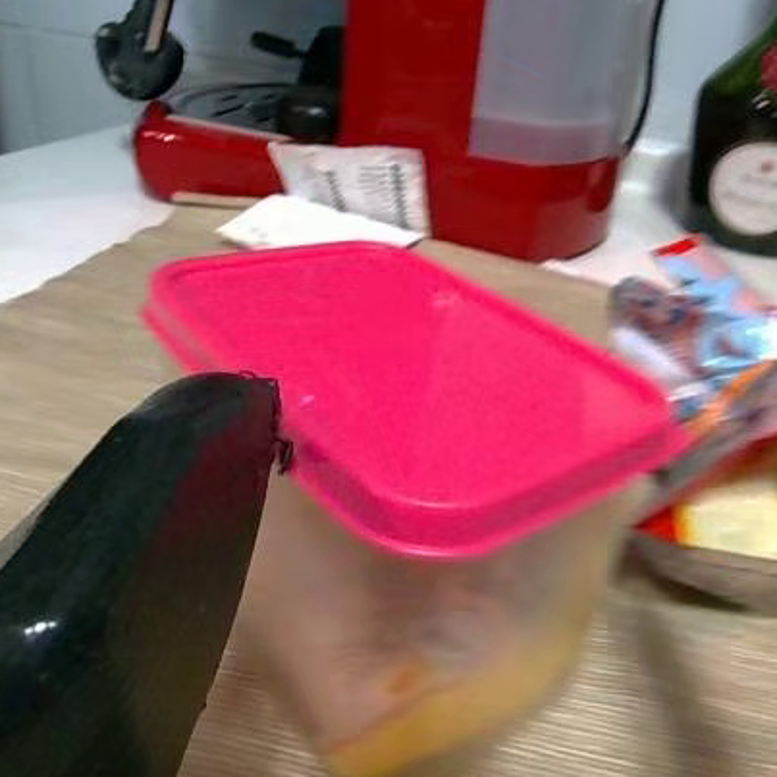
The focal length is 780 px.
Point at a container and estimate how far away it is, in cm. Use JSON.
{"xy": [428, 390], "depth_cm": 13.2}
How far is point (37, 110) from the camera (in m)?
0.62
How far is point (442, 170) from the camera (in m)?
0.37
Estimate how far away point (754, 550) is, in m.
0.16
